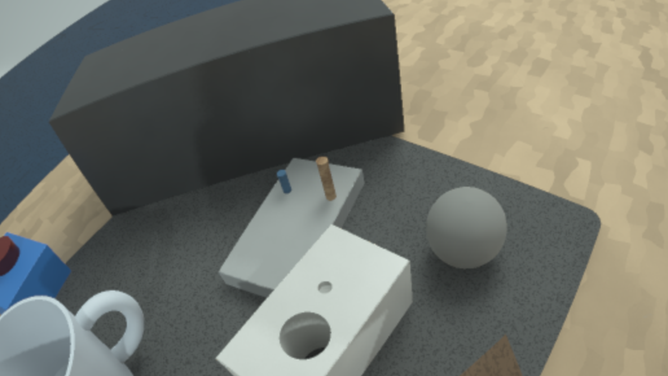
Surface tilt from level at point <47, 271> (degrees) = 90 deg
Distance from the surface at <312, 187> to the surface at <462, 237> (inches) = 4.2 inches
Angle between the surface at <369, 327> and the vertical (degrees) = 1 deg
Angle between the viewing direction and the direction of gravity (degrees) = 46 deg
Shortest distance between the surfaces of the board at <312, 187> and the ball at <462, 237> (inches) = 2.1 inches
